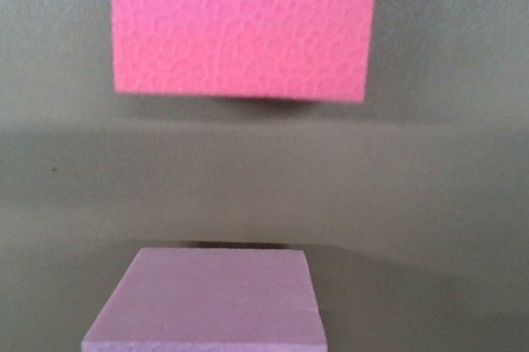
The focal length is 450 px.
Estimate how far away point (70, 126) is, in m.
0.171
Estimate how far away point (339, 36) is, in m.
0.099
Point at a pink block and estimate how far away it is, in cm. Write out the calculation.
Position in the image: (232, 7)
Endpoints: (112, 11), (372, 11)
Size in pixels = 372 − 112 = 260 px
Actual size ≈ 5.8 cm
Depth = focal length × actual size ÷ size in pixels = 450 × 5.8 ÷ 260 = 10.0 cm
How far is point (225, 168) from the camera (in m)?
0.169
